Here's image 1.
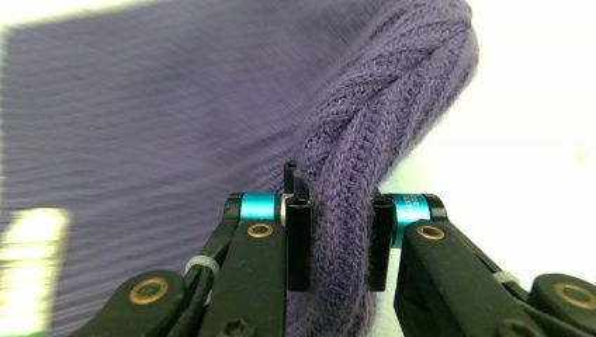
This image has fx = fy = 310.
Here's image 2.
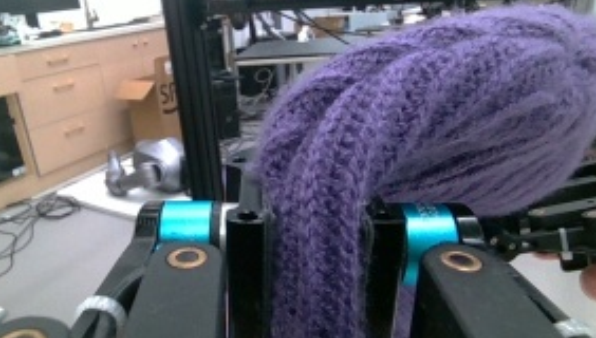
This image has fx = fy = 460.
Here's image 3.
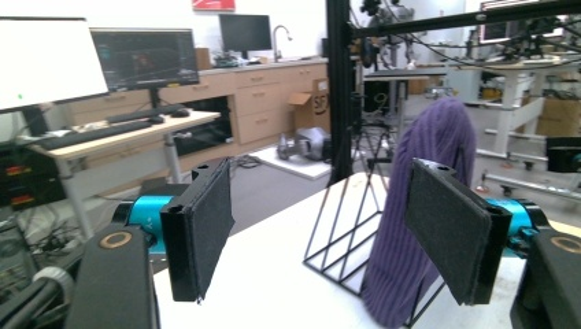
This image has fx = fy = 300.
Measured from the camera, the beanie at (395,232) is 305 millimetres away.
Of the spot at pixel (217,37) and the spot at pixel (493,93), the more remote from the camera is the spot at pixel (493,93).
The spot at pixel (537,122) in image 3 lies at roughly 2680 millimetres from the camera.
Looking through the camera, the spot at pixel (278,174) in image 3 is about 2407 millimetres away.
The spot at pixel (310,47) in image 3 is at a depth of 3781 millimetres.
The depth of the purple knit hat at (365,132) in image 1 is 87 millimetres.
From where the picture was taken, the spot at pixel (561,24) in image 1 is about 150 millimetres away.
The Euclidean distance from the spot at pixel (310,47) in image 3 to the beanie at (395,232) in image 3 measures 3810 millimetres.
